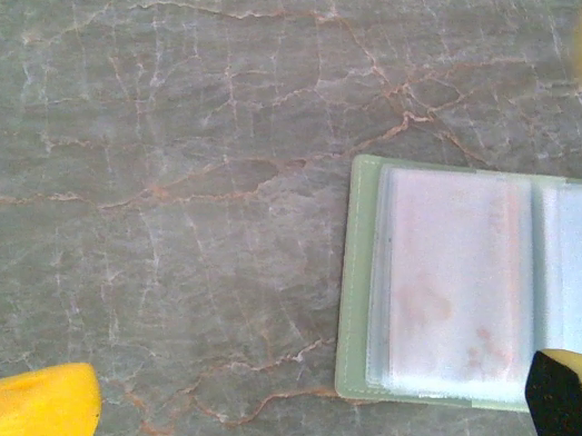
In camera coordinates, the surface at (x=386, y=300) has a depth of eighteen centimetres.
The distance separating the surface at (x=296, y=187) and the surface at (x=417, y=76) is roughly eight centimetres.
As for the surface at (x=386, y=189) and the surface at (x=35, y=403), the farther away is the surface at (x=386, y=189).
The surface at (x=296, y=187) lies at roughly twenty centimetres from the camera.
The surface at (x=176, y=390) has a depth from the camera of nineteen centimetres.
